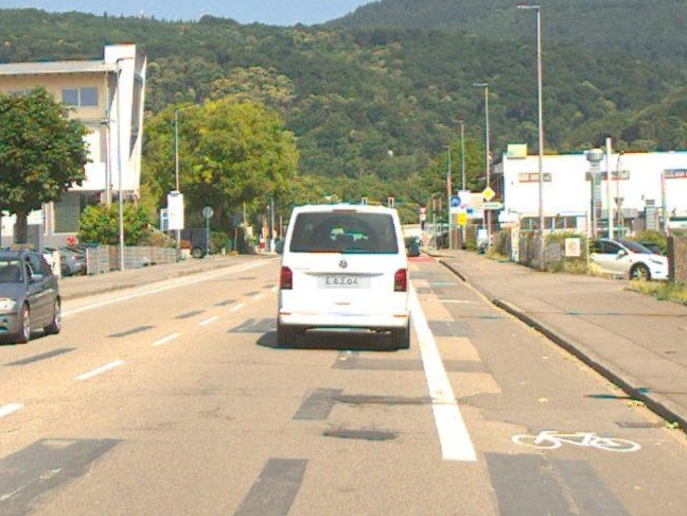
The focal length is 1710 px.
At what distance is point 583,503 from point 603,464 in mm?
2161

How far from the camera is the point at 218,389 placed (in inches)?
701

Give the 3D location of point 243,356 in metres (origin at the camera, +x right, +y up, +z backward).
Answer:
(-1.34, -1.24, -22.78)

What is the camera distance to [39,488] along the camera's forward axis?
34.8ft

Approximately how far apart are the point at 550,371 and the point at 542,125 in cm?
4252

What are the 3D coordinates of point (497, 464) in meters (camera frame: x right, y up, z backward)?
(1.10, -1.40, -12.40)

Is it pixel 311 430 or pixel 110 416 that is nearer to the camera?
pixel 311 430

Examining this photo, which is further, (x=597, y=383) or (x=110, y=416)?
(x=597, y=383)

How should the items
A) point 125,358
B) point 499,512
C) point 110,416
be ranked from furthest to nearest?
1. point 125,358
2. point 110,416
3. point 499,512

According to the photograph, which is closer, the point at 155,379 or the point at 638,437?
the point at 638,437

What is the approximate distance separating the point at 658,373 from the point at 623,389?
1.87 feet

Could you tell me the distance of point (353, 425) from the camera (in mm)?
14647

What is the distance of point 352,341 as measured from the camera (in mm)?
25320

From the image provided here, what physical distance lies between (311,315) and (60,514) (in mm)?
13731

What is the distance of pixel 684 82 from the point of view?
53.1ft

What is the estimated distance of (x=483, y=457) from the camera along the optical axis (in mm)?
12642

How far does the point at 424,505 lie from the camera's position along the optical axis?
10.4m

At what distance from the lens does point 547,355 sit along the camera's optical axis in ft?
77.2

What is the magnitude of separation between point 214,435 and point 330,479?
245 cm

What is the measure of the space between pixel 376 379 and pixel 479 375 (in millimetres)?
1527

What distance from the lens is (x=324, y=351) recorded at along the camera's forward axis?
23.3 metres

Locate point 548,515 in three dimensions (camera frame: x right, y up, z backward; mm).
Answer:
(1206, -1448, -10249)

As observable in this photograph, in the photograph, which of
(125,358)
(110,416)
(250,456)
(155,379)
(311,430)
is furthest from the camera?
(125,358)
